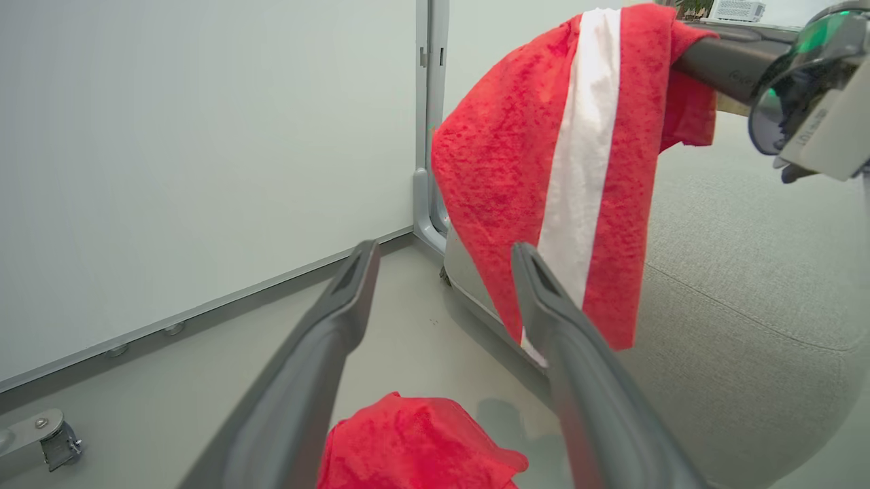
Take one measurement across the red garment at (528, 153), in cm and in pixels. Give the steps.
Actual size ≈ 14.2 cm
Edge pixels: (445, 121), (650, 201)
Size in pixels = √((650 − 445)² + (201 − 121)²) = 220 px
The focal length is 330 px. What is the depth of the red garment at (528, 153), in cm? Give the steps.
Depth = focal length × actual size ÷ size in pixels = 330 × 14.2 ÷ 220 = 21.3 cm
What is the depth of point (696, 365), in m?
0.363
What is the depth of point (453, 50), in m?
0.746
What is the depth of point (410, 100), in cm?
75.0
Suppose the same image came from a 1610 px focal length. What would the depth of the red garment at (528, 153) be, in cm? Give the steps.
Depth = focal length × actual size ÷ size in pixels = 1610 × 14.2 ÷ 220 = 103.9 cm
